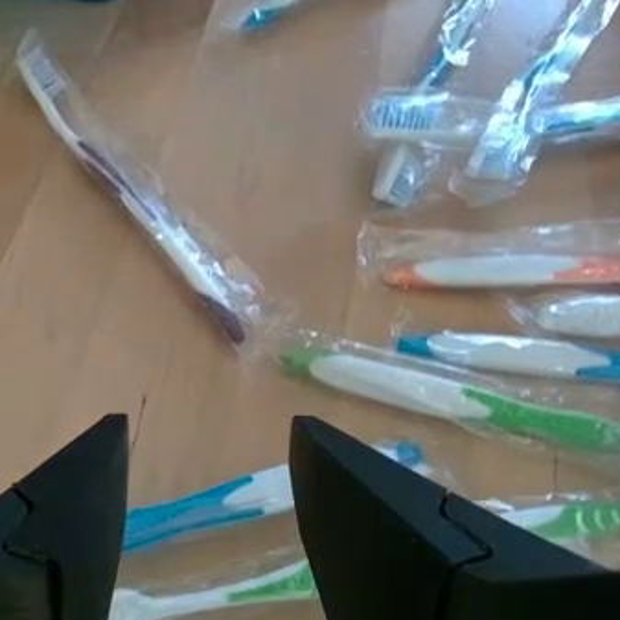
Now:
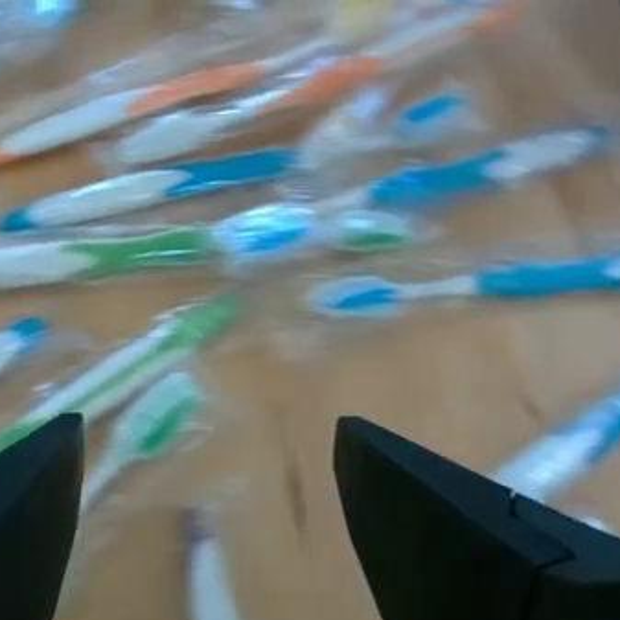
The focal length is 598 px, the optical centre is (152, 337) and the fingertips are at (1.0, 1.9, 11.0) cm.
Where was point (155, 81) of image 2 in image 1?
[592, 256]
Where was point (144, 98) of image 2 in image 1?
[577, 269]
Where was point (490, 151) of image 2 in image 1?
out of view
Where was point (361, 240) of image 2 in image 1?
out of view
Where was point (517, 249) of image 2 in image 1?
out of view
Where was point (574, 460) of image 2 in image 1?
out of view
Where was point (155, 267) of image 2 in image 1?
[550, 442]
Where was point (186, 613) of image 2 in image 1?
out of view
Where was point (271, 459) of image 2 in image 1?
out of view
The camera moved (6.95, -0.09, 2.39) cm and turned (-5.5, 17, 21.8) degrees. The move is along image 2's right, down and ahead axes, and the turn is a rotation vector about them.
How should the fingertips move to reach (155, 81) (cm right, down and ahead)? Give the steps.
In image 1: (592, 256)
Lens distortion: small
With the camera's turn undone = (592, 256) rotated by (5.5, -17, -21.8) degrees = (312, 103)
Shift in x = 312 - 155 = 157 px
Pixels from centre = 312 - 152 = 160 px
Depth = (focal length × move right - pixels from centre × move ahead) / shift = (598 × 6.95 - 160 × 2.39) / 157 = (4156.1 - 382.4) / 157 = 3773.7 / 157 = 24.0 cm
Right of the camera = (x - centre x) × depth / focal length = (155 - 152) × 24.0 / 598 = 0.1 cm
Down from the camera = (y - centre y) × depth / focal length = (81 - 337) × 24.0 / 598 = -10.3 cm
From the fingertips = (right, down, depth) - fingertips = (0.1, -10.3, 24.0) - (1.0, 1.9, 11.0) = (-0.9, -12.2, 13.0) cm
If I closed now, would that point be between the fingertips? no
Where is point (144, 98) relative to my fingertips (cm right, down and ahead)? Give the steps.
In image 1: (577, 269)
Lens distortion: small
With the camera's turn undone = (577, 269) rotated by (5.5, -17, -21.8) degrees = (304, 118)
Shift in x = 304 - 144 = 160 px
Pixels from centre = 304 - 152 = 152 px
Depth = (focal length × move right - pixels from centre × move ahead) / shift = (598 × 6.95 - 152 × 2.39) / 160 = (4156.1 - 363.28) / 160 = 3792.82 / 160 = 23.7 cm
Right of the camera = (x - centre x) × depth / focal length = (144 - 152) × 23.7 / 598 = -0.3 cm
Down from the camera = (y - centre y) × depth / focal length = (98 - 337) × 23.7 / 598 = -9.5 cm
From the fingertips = (right, down, depth) - fingertips = (-0.3, -9.5, 23.7) - (1.0, 1.9, 11.0) = (-1.3, -11.4, 12.7) cm
If I closed now, would that point be between the fingertips? no
